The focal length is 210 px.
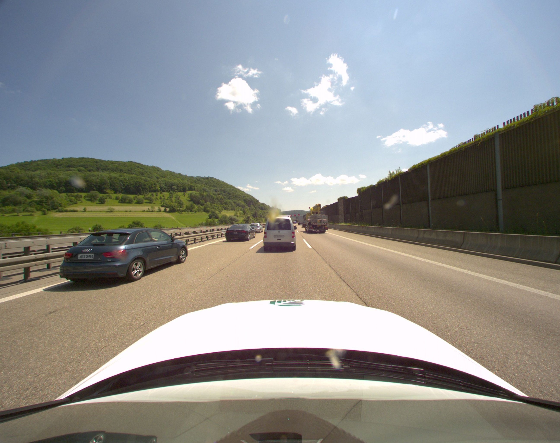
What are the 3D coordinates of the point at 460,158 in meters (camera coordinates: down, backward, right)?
(-3.61, -12.42, 10.49)

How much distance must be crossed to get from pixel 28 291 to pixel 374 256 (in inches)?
414

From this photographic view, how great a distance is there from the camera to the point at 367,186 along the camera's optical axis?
2725cm

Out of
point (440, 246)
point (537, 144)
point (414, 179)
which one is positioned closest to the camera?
point (537, 144)

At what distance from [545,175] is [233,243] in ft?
52.8

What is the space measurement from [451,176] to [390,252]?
774 centimetres

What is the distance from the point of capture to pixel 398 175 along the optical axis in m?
19.4

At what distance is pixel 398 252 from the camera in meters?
9.72

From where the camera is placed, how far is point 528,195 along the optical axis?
29.5ft

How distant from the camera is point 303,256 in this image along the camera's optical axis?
9.22m

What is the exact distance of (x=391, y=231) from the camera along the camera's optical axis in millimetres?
17175

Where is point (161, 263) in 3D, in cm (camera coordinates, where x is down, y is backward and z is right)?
(139, -690, -404)

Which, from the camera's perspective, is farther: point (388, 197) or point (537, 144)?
point (388, 197)

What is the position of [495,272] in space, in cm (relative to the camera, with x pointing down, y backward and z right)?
(145, -588, 593)

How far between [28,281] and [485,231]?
17.9m

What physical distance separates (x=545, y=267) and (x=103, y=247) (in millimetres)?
12336

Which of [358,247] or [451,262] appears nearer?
[451,262]

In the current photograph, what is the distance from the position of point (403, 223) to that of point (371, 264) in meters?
14.1

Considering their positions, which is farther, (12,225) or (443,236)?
(12,225)

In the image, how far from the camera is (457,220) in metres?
12.9

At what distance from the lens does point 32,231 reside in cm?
4787

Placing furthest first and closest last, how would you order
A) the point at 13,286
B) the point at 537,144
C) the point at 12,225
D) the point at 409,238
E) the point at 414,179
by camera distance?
the point at 12,225 → the point at 414,179 → the point at 409,238 → the point at 537,144 → the point at 13,286

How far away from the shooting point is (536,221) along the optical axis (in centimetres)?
868
